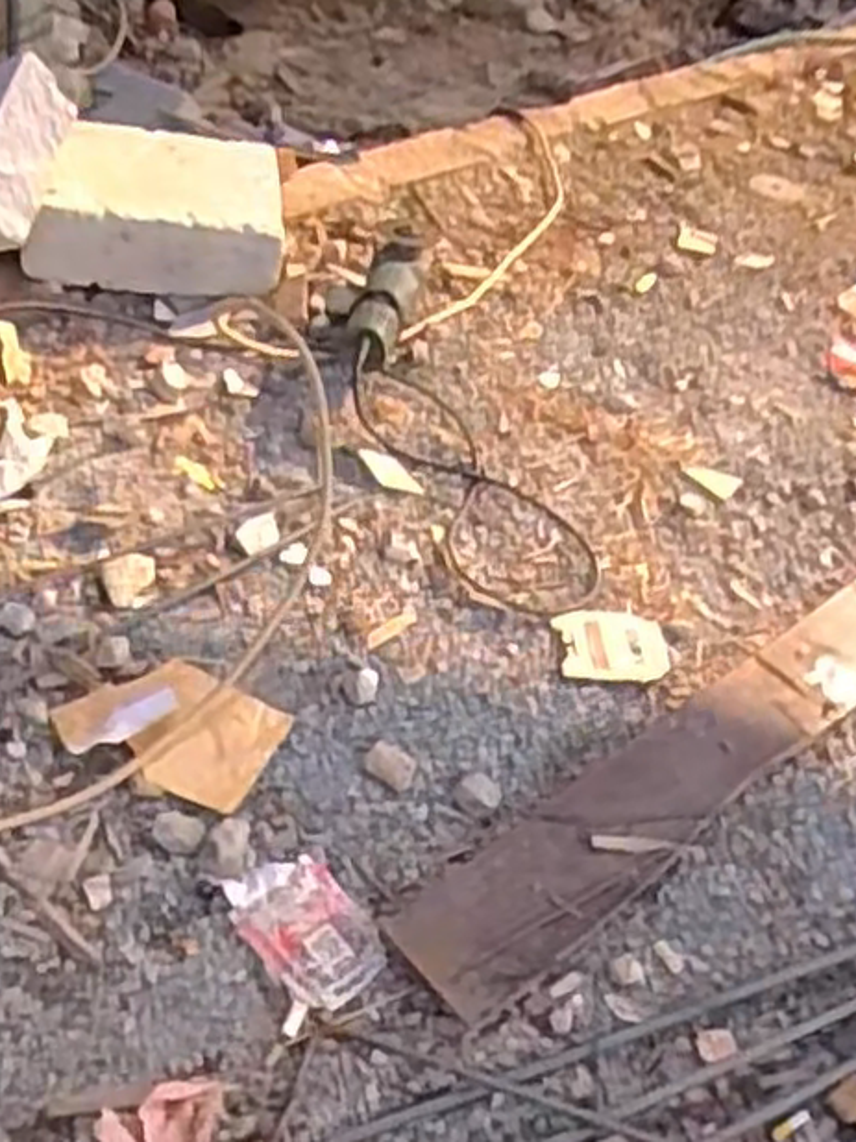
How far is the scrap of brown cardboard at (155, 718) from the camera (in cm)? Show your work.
Edges: (54, 708), (244, 801)
Real span: about 16.8 cm
Apparent span = sqrt((244 - 54)^2 + (801 - 708)^2) = 212 px
Focal length: about 1220 px
Depth = focal length * real span / apparent span = 1220 * 16.8 / 212 = 96.7 cm
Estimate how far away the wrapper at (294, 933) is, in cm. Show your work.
Edges: (258, 866), (359, 997)
Real span: about 11.6 cm
Apparent span = sqrt((359 - 258)^2 + (997 - 866)^2) = 165 px
Depth = focal length * real span / apparent span = 1220 * 11.6 / 165 = 85.8 cm
